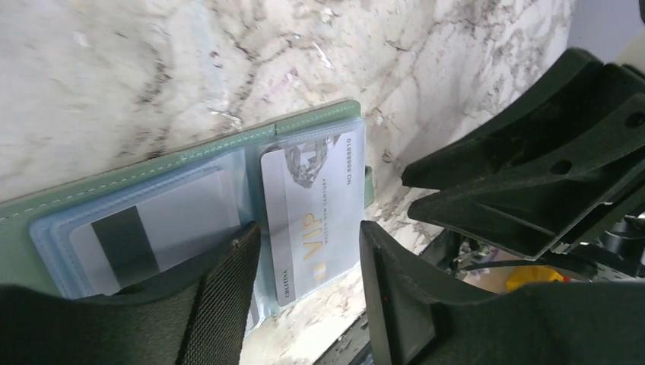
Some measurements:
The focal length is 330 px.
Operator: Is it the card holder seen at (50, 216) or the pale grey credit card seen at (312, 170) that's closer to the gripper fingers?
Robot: Pretty sure it's the pale grey credit card.
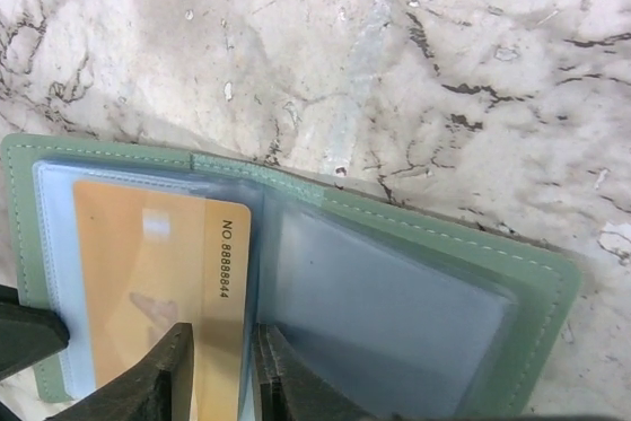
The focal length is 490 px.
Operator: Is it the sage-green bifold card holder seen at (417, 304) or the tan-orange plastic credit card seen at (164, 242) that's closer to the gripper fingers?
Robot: Pretty sure it's the tan-orange plastic credit card.
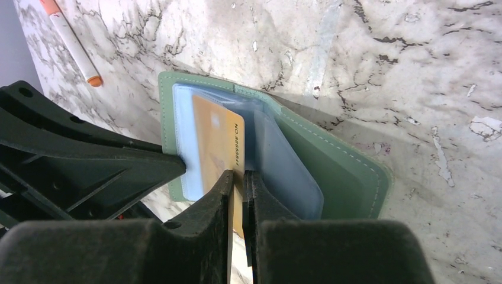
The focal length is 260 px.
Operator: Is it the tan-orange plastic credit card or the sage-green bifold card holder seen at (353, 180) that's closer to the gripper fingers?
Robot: Pretty sure it's the tan-orange plastic credit card.
